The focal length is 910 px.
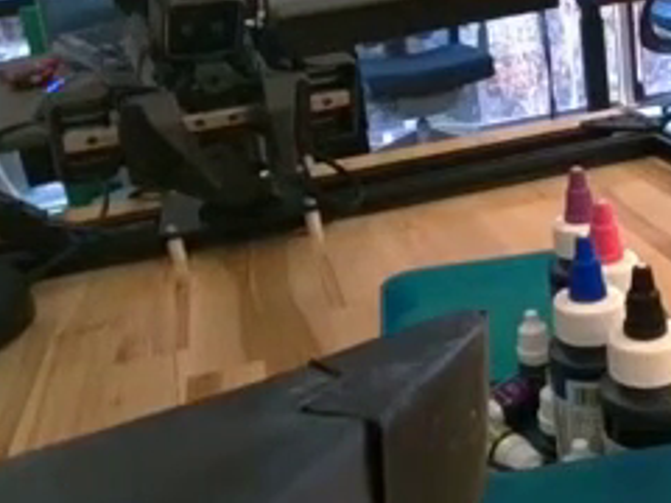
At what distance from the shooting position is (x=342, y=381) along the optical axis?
3.23 inches

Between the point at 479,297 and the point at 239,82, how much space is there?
210 mm

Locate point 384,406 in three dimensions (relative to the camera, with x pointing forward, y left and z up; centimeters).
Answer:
(7.5, -0.4, -1.2)

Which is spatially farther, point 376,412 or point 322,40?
point 322,40

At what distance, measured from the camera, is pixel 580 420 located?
33.2 cm

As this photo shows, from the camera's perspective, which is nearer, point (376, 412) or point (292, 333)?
point (376, 412)

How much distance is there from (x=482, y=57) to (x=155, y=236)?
2.377 meters

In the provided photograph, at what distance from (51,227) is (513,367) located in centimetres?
41.7

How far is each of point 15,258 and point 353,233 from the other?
0.836ft

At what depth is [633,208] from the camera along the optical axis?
673 mm

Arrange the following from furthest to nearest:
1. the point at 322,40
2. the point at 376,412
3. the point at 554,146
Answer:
the point at 322,40 → the point at 554,146 → the point at 376,412

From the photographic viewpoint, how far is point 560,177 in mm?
778

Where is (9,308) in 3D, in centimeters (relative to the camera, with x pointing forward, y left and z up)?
(66.2, 20.9, -3.6)

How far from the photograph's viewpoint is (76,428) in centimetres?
52.3

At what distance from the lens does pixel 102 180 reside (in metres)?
0.565

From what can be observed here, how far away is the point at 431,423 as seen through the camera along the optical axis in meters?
0.080

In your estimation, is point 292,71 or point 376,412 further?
point 292,71

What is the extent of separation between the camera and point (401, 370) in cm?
8.5

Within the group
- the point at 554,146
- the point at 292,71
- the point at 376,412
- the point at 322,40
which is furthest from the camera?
the point at 322,40

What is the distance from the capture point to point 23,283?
27.43 inches

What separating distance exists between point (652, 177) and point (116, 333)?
0.432m

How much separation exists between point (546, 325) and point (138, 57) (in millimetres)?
316

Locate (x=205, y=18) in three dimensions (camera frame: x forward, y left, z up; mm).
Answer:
(546, 72, 136)
